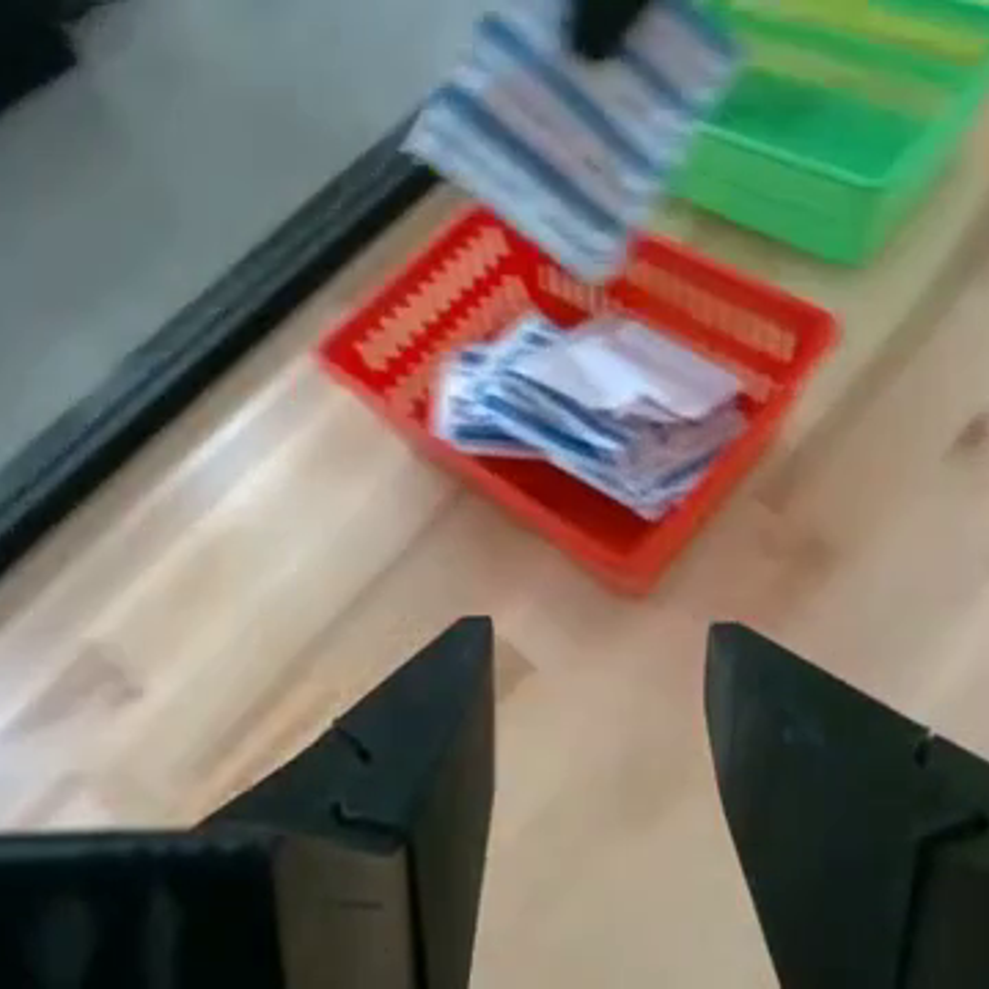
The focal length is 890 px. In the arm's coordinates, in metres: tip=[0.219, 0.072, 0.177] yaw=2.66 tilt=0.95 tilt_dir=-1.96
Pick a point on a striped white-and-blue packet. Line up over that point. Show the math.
Striped white-and-blue packet: pixel (556, 133)
Where the gripper would land: (650, 912)
Offset right in the picture: about -0.004 m
Offset up in the picture: about 0.124 m
Picture right, in the arm's axes = (cos(yaw), sin(yaw)) = (cos(2.66), sin(2.66)) = (-0.886, 0.463)
Picture up, in the arm's axes = (-sin(yaw), cos(yaw)) = (-0.463, -0.886)
Move = offset right * picture right + offset up * picture up = -0.004 * (-0.886, 0.463) + 0.124 * (-0.463, -0.886) = (-0.054, -0.112) m
New position = tip + move = (0.219, 0.072) + (-0.054, -0.112) = (0.165, -0.040) m
Length of the move = sqrt((-0.054)^2 + (-0.112)^2) = 0.124 m
Lined up before the move (within 0.02 m)? 0.124 >= 0.02, so no
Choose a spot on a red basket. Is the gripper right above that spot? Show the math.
Red basket: pixel (482, 276)
Where the gripper would land: (650, 912)
Offset right in the picture: about -0.047 m
Offset up in the picture: about 0.232 m
Picture right, in the arm's axes = (cos(yaw), sin(yaw)) = (cos(2.66), sin(2.66)) = (-0.886, 0.463)
Picture up, in the arm's axes = (-sin(yaw), cos(yaw)) = (-0.463, -0.886)
Move = offset right * picture right + offset up * picture up = -0.047 * (-0.886, 0.463) + 0.232 * (-0.463, -0.886) = (-0.066, -0.227) m
New position = tip + move = (0.219, 0.072) + (-0.066, -0.227) = (0.153, -0.155) m
Length of the move = sqrt((-0.066)^2 + (-0.227)^2) = 0.236 m
Lined up (within 0.02 m)? 0.236 >= 0.02, so no
